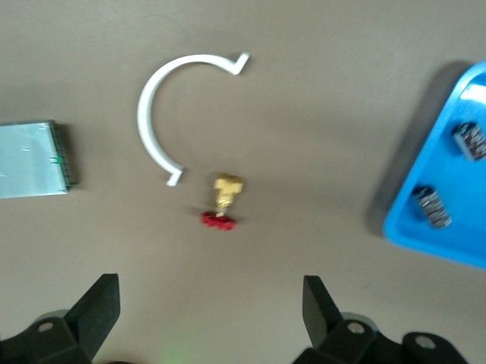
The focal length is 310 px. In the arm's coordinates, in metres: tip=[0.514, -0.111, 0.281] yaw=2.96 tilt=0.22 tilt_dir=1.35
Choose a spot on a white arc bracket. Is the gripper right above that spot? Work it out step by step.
White arc bracket: at (230, 66)
Going straight down, the gripper lands at: (224, 156)
Offset right in the image ≈ 0.011 m
Offset up in the image ≈ 0.119 m
Image right, in the arm's axes = (cos(yaw), sin(yaw)) = (cos(2.96), sin(2.96)) = (-0.984, 0.181)
Image up, in the arm's axes = (-sin(yaw), cos(yaw)) = (-0.181, -0.984)
Move = offset right × image right + offset up × image up = 0.011 × (-0.984, 0.181) + 0.119 × (-0.181, -0.984) = (-0.032, -0.115) m
New position = tip + move = (0.514, -0.111) + (-0.032, -0.115) = (0.482, -0.226) m
Distance to move = √((-0.032)² + (-0.115)²) = 0.119 m
Lined up (within 0.02 m)? 0.119 ≥ 0.02, so no
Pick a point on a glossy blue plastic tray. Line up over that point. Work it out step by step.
Glossy blue plastic tray: at (442, 167)
Going straight down, the gripper lands at: (224, 156)
Offset right in the image ≈ 0.309 m
Offset up in the image ≈ -0.020 m
Image right, in the arm's axes = (cos(yaw), sin(yaw)) = (cos(2.96), sin(2.96)) = (-0.984, 0.181)
Image up, in the arm's axes = (-sin(yaw), cos(yaw)) = (-0.181, -0.984)
Move = offset right × image right + offset up × image up = 0.309 × (-0.984, 0.181) + (-0.020) × (-0.181, -0.984) = (-0.300, 0.076) m
New position = tip + move = (0.514, -0.111) + (-0.300, 0.076) = (0.214, -0.035) m
Distance to move = √((-0.300)² + 0.076²) = 0.309 m
Lined up before the move (within 0.02 m)? 0.309 ≥ 0.02, so no
